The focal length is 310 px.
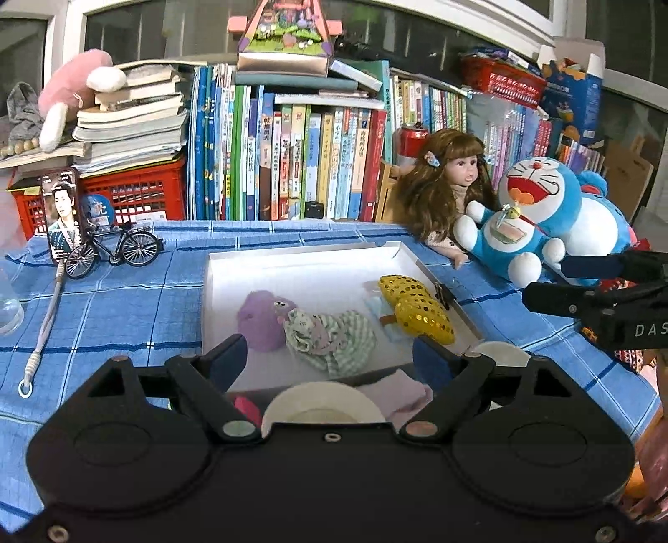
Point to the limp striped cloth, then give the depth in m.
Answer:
[334,338], 0.295 m

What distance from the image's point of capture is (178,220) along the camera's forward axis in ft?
1.59

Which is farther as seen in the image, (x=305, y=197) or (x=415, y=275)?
(x=305, y=197)

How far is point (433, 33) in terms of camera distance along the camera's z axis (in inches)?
25.03

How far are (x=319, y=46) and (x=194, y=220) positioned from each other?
1.331 ft

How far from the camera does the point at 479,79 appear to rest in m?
0.58

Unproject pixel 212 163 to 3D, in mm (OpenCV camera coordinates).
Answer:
(-201, -169, 480)

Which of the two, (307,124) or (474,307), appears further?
(307,124)

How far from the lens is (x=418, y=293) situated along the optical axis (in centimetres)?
35.6

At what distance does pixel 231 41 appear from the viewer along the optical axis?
58.1 cm

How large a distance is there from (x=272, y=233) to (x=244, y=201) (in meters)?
0.09

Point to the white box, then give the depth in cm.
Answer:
(301, 255), 45.0 cm

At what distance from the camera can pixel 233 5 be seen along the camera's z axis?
0.51 meters

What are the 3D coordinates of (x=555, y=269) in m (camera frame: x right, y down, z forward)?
(0.438, 0.011, 0.500)

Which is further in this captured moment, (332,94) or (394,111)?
(394,111)

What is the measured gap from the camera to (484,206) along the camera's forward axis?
1.807 ft

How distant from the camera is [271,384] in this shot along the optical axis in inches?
11.02

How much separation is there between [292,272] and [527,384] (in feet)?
1.27

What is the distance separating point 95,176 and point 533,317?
29.25 inches
